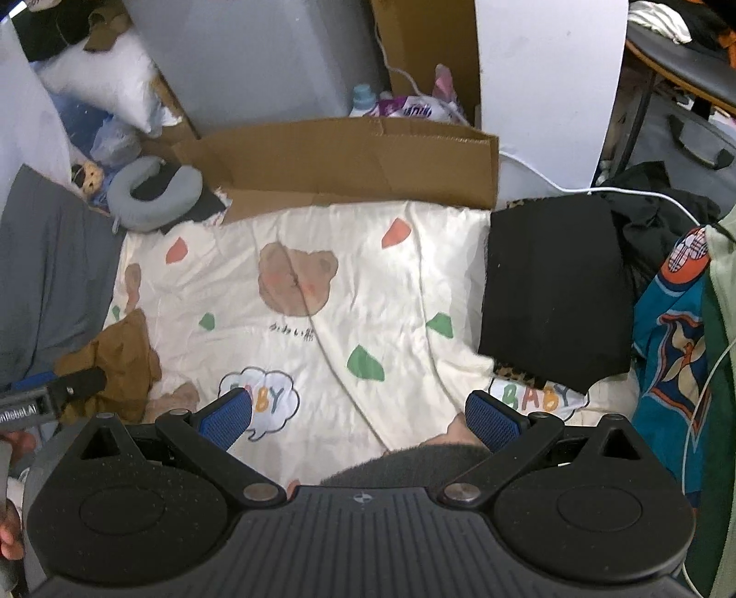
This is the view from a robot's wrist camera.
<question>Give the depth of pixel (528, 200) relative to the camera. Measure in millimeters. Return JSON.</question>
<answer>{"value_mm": 590}</answer>
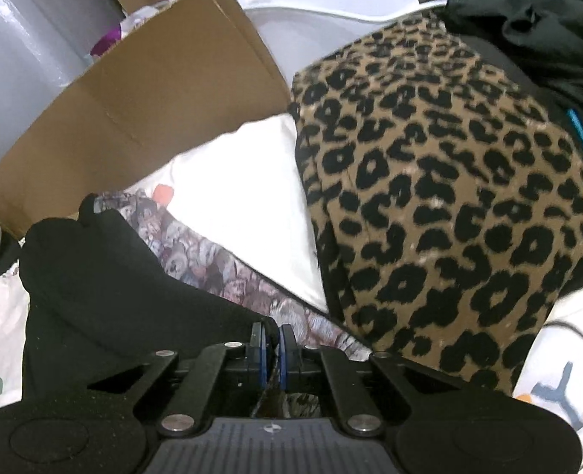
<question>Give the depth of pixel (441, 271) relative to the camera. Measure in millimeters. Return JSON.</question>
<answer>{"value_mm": 160}</answer>
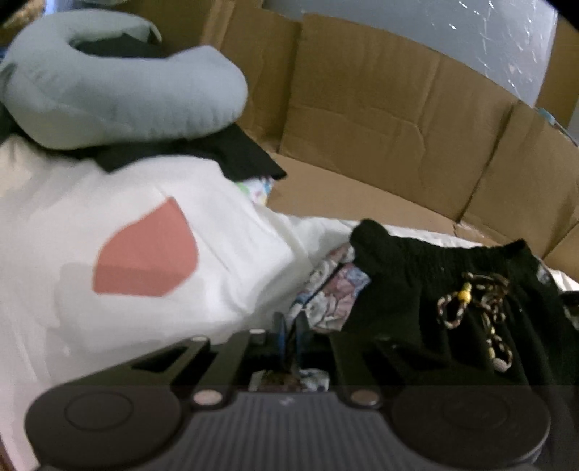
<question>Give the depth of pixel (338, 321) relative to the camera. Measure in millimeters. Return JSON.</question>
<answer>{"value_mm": 175}</answer>
